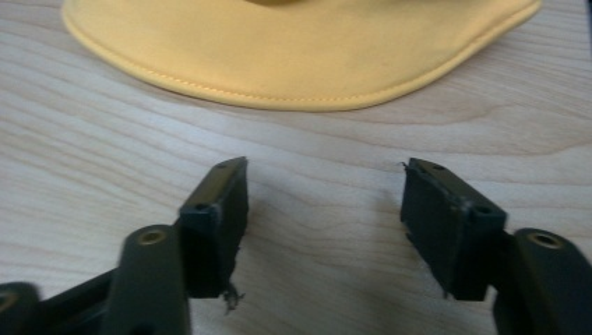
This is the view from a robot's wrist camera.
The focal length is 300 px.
closer to viewer the spot at pixel <557, 69> vs the spot at pixel <94, 210>: The spot at pixel <94, 210>.
Euclidean the spot at pixel <94, 210>–the spot at pixel <518, 116>: 17.5 centimeters.
the spot at pixel <63, 159> distance from lens: 12.0 centimeters.
the spot at pixel <126, 144> distance from lens: 12.3 centimeters.
distance camera to the spot at pixel <240, 123>: 12.7 centimeters.
Euclidean distance the spot at pixel <557, 69> to the spot at pixel <240, 123>: 14.8 centimeters.
the spot at pixel <518, 116> z-depth: 12.9 centimeters.
lens-to-spot at pixel <471, 292> distance: 7.1 centimeters.
